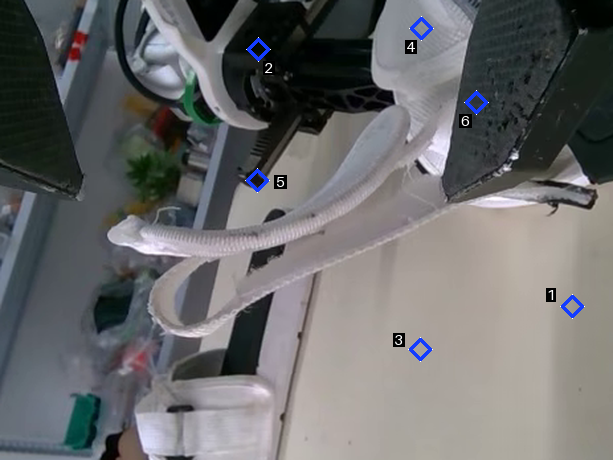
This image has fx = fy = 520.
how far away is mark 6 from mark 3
13.4 cm
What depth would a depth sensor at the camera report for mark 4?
14.1 cm
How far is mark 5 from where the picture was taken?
26.0 cm
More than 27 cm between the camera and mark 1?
no
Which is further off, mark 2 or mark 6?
mark 2
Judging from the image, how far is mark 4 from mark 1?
8.5 cm
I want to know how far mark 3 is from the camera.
20.0 cm
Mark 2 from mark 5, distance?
6.3 cm
